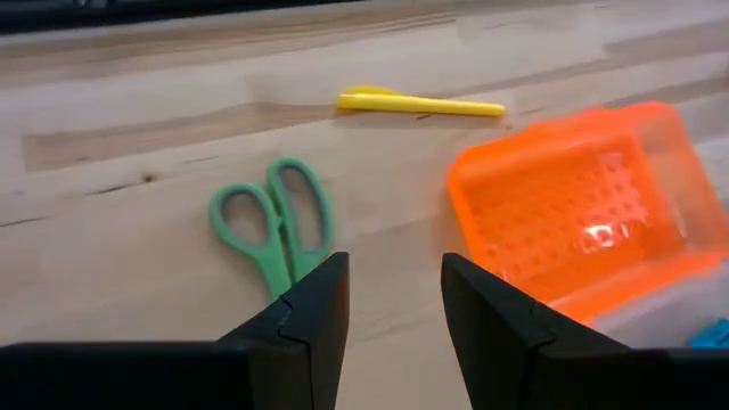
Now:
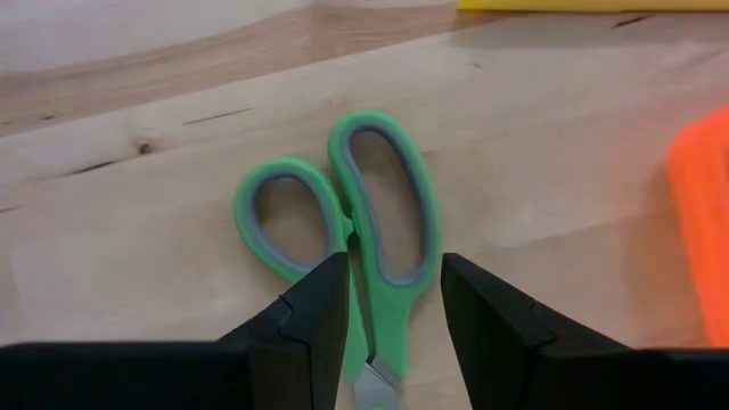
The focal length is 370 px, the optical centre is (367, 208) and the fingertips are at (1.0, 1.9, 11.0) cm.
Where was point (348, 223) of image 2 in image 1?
[279, 219]
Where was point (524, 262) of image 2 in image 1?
[380, 241]
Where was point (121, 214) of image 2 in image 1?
[129, 219]
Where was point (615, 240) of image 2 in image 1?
[425, 227]
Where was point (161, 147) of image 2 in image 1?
[159, 178]
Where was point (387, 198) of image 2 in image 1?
[302, 206]
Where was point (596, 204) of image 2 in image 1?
[413, 208]
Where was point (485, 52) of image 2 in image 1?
[352, 129]
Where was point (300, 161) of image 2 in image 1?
[251, 183]
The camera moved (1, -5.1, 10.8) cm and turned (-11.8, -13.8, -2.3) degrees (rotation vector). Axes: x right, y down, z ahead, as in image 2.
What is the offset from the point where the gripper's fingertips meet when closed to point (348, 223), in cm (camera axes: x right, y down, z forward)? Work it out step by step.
Match in image 1: (279, 219)
Lens distortion: small
Without the rotation = (279, 219) rotated by (11.8, 13.8, 2.3) degrees = (371, 141)
Parallax in y = 141 - 223 = -82 px
Pixels from centre = 141 - 208 = -67 px
Depth = (focal length * move down - pixels from centre * move ahead) / parallax = (370 * (-5.1) - (-67) * 10.8) / (-82) = (-1887 - (-723.6)) / (-82) = -1163.4 / (-82) = 14.2 cm
Right of the camera = (x - centre x) * depth / focal length = (348 - 367) * 14.2 / 370 = -0.7 cm
Down from the camera = (y - centre y) * depth / focal length = (223 - 208) * 14.2 / 370 = 0.6 cm
From the fingertips = (right, down, depth) - fingertips = (-0.7, 0.6, 14.2) - (1.0, 1.9, 11.0) = (-1.7, -1.3, 3.2) cm
Between the fingers? no
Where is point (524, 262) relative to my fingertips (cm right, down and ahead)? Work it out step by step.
Match in image 1: (380, 241)
Lens distortion: small
Without the rotation = (380, 241) rotated by (11.8, 13.8, 2.3) degrees = (472, 166)
Parallax in y = 166 - 262 = -96 px
Pixels from centre = 166 - 208 = -42 px
Depth = (focal length * move down - pixels from centre * move ahead) / parallax = (370 * (-5.1) - (-42) * 10.8) / (-96) = (-1887 - (-453.6)) / (-96) = -1433.4 / (-96) = 14.9 cm
Right of the camera = (x - centre x) * depth / focal length = (524 - 367) * 14.9 / 370 = 6.3 cm
Down from the camera = (y - centre y) * depth / focal length = (262 - 208) * 14.9 / 370 = 2.2 cm
From the fingertips = (right, down, depth) - fingertips = (6.3, 2.2, 14.9) - (1.0, 1.9, 11.0) = (5.3, 0.3, 3.9) cm
Between the fingers? no
